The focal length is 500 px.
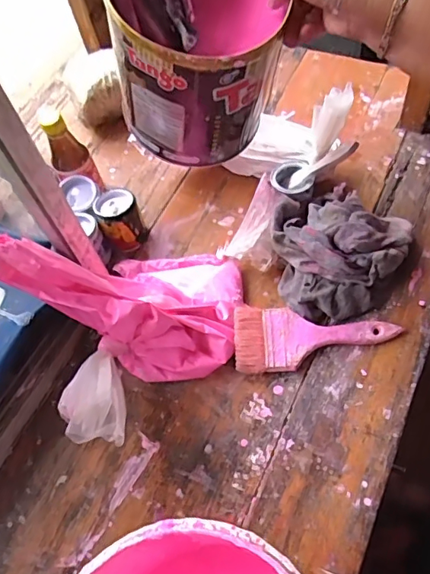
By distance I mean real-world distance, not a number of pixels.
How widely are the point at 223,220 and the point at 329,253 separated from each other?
7.11 inches

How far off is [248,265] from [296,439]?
0.730 feet

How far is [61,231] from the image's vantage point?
20.26 inches

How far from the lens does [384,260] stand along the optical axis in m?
0.546

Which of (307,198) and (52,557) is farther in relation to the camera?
(307,198)

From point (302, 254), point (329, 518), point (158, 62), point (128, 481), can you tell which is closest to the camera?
point (158, 62)

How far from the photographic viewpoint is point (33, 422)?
1.816 ft

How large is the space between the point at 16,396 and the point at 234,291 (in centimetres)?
26.5

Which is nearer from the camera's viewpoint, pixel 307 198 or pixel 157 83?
pixel 157 83

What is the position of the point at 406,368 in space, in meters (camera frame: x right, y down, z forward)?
(0.213, 0.091, 0.534)

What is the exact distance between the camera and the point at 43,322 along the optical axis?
550mm

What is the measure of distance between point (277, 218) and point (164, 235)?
0.534ft

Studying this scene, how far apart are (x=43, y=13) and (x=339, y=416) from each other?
124.1cm

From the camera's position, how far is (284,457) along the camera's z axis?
19.72 inches

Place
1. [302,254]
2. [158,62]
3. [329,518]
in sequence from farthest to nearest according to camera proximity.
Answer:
1. [302,254]
2. [329,518]
3. [158,62]

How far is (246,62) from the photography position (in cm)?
39.8

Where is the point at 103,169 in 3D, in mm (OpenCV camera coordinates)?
(-161, -170, 750)

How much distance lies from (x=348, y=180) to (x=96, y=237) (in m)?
0.345

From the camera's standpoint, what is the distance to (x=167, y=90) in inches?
16.73

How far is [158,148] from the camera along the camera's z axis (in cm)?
51.2

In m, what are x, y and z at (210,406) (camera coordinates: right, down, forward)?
(-0.004, 0.132, 0.543)

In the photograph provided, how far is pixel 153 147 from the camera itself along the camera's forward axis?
1.691 ft

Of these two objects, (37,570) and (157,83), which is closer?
(157,83)
